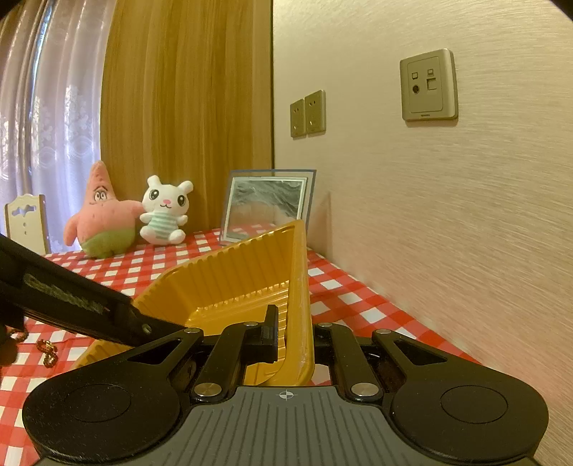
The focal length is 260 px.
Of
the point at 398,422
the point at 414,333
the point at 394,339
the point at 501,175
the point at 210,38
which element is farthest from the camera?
the point at 210,38

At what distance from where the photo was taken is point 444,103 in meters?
0.225

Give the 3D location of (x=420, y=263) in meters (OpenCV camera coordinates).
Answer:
(0.172, 0.020, 0.314)

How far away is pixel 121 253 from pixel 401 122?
0.670 meters

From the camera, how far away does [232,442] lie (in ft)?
0.132

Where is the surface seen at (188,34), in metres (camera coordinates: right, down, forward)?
(-0.288, -0.624, 0.560)

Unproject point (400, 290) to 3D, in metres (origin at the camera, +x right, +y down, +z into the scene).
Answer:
(0.162, 0.060, 0.354)

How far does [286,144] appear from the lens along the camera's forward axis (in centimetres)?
67.4

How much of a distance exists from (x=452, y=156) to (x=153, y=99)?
2.381 ft

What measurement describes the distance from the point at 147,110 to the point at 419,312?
780 mm

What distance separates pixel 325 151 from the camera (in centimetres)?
49.9

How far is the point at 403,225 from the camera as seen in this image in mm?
335

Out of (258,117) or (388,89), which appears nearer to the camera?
(388,89)

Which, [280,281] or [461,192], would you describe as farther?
[280,281]

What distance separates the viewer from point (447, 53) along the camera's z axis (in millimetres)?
196

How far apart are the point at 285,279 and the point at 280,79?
0.598m

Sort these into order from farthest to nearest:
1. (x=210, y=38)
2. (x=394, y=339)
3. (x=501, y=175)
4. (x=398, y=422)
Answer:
(x=210, y=38)
(x=501, y=175)
(x=394, y=339)
(x=398, y=422)

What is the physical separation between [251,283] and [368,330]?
160mm

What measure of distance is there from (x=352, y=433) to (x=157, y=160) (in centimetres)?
76.5

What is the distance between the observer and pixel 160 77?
1.903 ft

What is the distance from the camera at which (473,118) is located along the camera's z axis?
20.1 cm

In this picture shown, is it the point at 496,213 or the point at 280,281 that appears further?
the point at 280,281

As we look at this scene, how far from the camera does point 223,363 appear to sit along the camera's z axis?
0.068 metres
